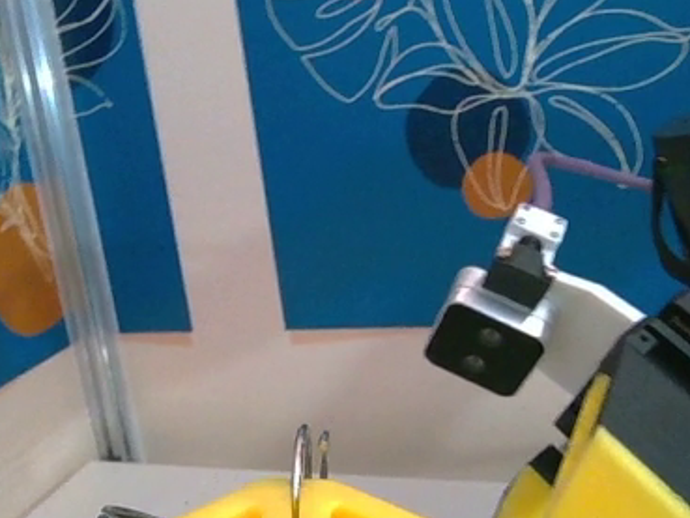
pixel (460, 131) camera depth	67.7 cm.
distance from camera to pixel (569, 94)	64.4 cm.
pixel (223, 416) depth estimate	82.8 cm.
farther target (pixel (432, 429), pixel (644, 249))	Pixel (432, 429).
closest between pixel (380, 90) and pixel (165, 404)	Pixel (380, 90).
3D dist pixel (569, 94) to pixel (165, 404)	54.8 cm.
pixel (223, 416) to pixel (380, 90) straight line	40.1 cm.
